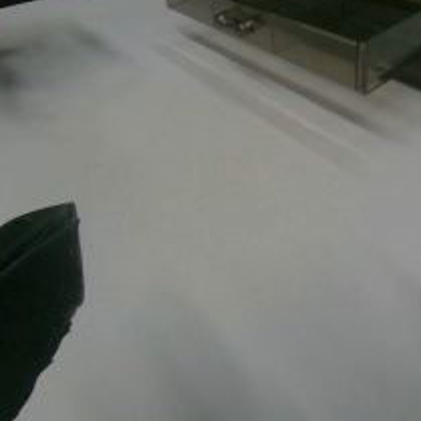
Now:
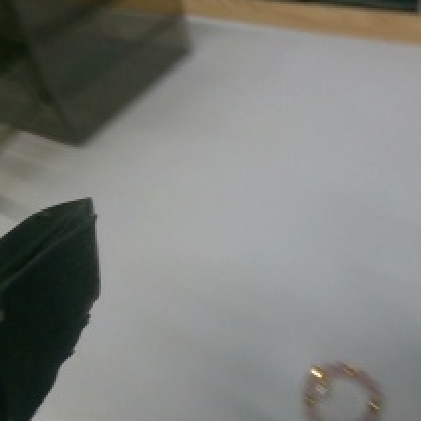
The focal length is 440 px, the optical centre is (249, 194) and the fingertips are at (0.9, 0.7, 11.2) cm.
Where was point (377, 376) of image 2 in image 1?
out of view
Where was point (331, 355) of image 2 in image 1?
out of view
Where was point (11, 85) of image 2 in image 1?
out of view
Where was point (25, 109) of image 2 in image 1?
[419, 48]
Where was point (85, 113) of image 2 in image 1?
out of view
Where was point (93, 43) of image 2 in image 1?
out of view
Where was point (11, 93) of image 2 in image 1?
out of view
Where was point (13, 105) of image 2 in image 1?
[417, 39]
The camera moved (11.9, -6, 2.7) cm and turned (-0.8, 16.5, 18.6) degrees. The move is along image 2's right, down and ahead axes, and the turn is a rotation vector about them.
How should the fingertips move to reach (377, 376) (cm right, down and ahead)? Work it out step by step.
Same point in image 1: out of view, so can't triangulate
Estimated depth: about 15.8 cm
Right of the camera = (x - centre x) * depth / focal length = (377 - 249) * 15.8 / 440 = 4.6 cm
Down from the camera = (y - centre y) * depth / focal length = (376 - 194) * 15.8 / 440 = 6.5 cm
From the fingertips = (right, down, depth) - fingertips = (4.6, 6.5, 15.8) - (0.9, 0.7, 11.2) = (3.7, 5.8, 4.6) cm
If I closed now, would that point be between the fingertips? no
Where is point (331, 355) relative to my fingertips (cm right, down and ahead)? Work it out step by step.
Same point in image 1: out of view, so can't triangulate
Estimated depth: about 16.5 cm
Right of the camera = (x - centre x) * depth / focal length = (331 - 249) * 16.5 / 440 = 3.1 cm
Down from the camera = (y - centre y) * depth / focal length = (355 - 194) * 16.5 / 440 = 6.0 cm
From the fingertips = (right, down, depth) - fingertips = (3.1, 6.0, 16.5) - (0.9, 0.7, 11.2) = (2.2, 5.3, 5.3) cm
If I closed now, would that point be between the fingertips? no
